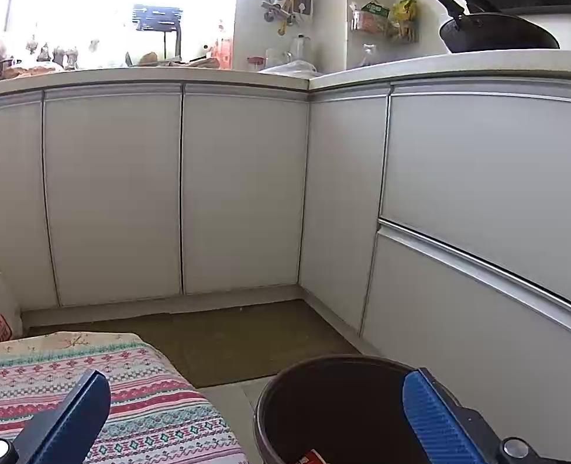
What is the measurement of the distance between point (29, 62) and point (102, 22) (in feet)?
1.182

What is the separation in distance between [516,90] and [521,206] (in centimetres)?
19.1

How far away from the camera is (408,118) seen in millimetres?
723

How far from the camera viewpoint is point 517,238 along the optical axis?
49.8 centimetres

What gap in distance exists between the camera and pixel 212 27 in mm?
1448

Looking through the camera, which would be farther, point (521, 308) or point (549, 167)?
point (521, 308)

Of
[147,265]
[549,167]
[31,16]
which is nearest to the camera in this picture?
[549,167]

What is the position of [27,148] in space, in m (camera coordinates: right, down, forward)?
(-0.691, -0.251, 0.782)

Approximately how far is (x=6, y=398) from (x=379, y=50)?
1.544 m

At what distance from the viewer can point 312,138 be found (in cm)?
111.1

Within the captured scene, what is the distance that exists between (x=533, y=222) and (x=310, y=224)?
2.440 ft

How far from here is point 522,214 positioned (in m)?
0.488

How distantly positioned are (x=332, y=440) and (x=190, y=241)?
2.404ft

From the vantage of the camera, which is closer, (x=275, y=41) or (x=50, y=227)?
(x=50, y=227)

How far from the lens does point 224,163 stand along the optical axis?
3.414ft

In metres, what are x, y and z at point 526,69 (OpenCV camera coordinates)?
(0.375, -0.262, 0.428)

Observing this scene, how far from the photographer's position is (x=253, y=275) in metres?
1.174

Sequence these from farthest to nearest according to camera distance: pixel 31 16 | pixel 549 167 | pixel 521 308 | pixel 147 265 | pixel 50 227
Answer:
pixel 31 16
pixel 147 265
pixel 50 227
pixel 521 308
pixel 549 167

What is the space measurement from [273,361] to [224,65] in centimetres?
125.7

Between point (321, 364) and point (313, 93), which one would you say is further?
point (313, 93)

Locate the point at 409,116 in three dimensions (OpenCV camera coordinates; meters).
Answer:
(0.266, -0.250, 0.716)

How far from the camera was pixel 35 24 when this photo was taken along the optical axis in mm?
1120

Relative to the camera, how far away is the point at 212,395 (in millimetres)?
763
